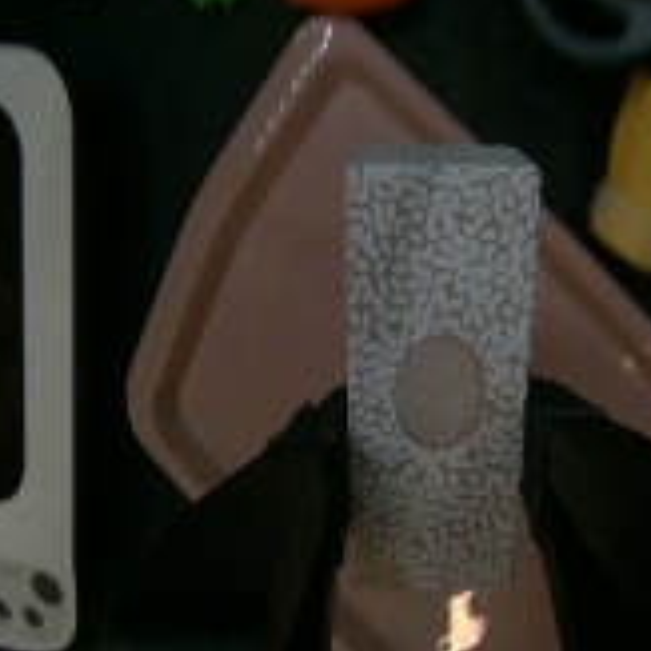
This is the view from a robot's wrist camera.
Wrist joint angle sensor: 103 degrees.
Quick one: the surface at (481,329) nearer the lens than the surface at (69,385)? Write 1 for yes and 0 for no. 1
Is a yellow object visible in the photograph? Yes, a yellow object is partly visible at the right edge.
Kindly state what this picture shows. The picture shows a dark gripper holding a pale, speckled rectangular block over a pinkish tray on a dark surface.
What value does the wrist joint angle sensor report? 103 degrees.
Need to know if the plate at (305,285) is further from the camera than the point at (429,365). Write 1 for yes and 0 for no. 1
Check: the surface at (393,625) nearer than 50 centimetres to camera? Write 1 for yes and 0 for no. 1
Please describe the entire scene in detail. A dark gripper holds a pale grey block with a speckled pattern and an oval mark on its front, above a pinkish tray with a raised rim. A white object with a dark central area stands at the left, and a yellow object is partly visible at the right. The surroundings are dark, with parts of an orange object, something green and a grey-blue curved object along the top edge.
depth from camera for the surface at (245,377)
[centimeters] 25.9 centimetres
